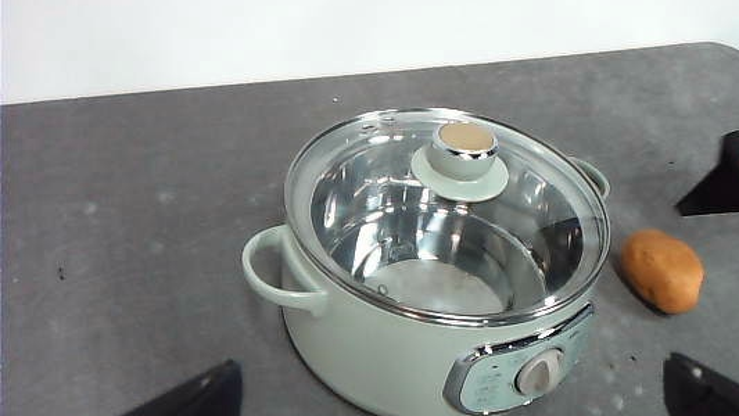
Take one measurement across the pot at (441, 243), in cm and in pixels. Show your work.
Real size ≈ 22.9 cm
Opposite edges: (286, 197), (585, 337)
Size in pixels = √((585 - 286)² + (337 - 197)²) = 330 px
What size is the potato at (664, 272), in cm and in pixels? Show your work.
Real size ≈ 8.3 cm
Opposite edges: (622, 251), (698, 289)
Size in pixels = √((698 - 622)² + (289 - 251)²) = 85 px
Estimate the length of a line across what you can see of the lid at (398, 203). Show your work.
Real size ≈ 23.3 cm
Opposite edges: (289, 172), (602, 261)
Size in pixels = √((602 - 289)² + (261 - 172)²) = 325 px
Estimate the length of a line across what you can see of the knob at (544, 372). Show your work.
Real size ≈ 3.6 cm
Opposite edges: (519, 391), (561, 360)
Size in pixels = √((561 - 519)² + (391 - 360)²) = 52 px
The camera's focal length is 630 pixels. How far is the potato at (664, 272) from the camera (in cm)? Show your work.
Depth = focal length · real size / size in pixels = 630 · 8.3 / 85 = 61.5 cm
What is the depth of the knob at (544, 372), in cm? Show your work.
Depth = focal length · real size / size in pixels = 630 · 3.6 / 52 = 43.6 cm
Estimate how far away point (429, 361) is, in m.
0.399
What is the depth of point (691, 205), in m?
0.642
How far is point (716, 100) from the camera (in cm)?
95.5
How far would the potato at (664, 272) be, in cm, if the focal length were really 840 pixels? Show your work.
Depth = focal length · real size / size in pixels = 840 · 8.3 / 85 = 82.0 cm
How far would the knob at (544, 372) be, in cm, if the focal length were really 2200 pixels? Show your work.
Depth = focal length · real size / size in pixels = 2200 · 3.6 / 52 = 152.3 cm
